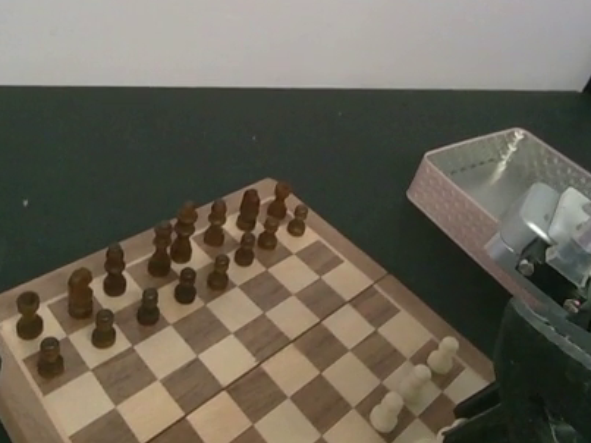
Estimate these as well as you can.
[request] Give the along-axis distance from the fingertip plane to the pale pawn at (384, 414). Say it as you would aloud.
[reply] seven inches
[request] From where the fingers are now, what move reaches the square wooden chessboard at (254, 382)? Give all three directions. Say it as you would aloud.
[reply] zero inches right / nine inches down / eight inches forward
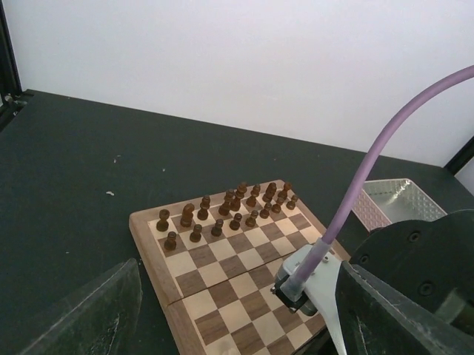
[request] Give the along-axis distance from the fingertip plane to the square wooden chessboard at (212, 282). Say it as you would aloud.
[reply] eight inches
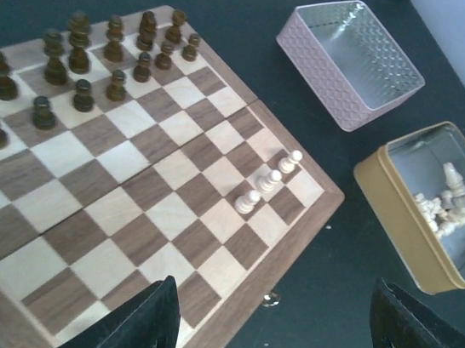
[request] Give the along-axis distance from the fingertip plane to the square wooden chessboard at (117, 196). Say it as you would aloud.
[reply] six inches
